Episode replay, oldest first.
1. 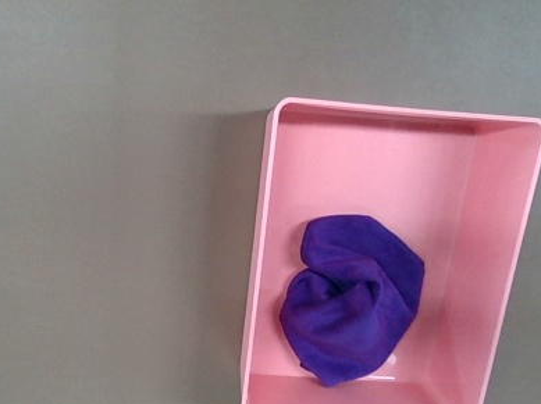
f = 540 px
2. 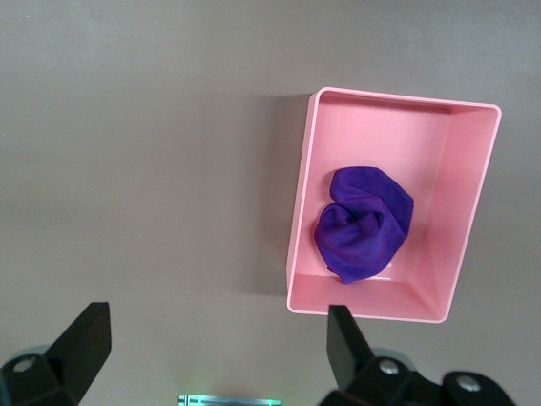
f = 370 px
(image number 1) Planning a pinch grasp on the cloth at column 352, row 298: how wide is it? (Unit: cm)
14.0

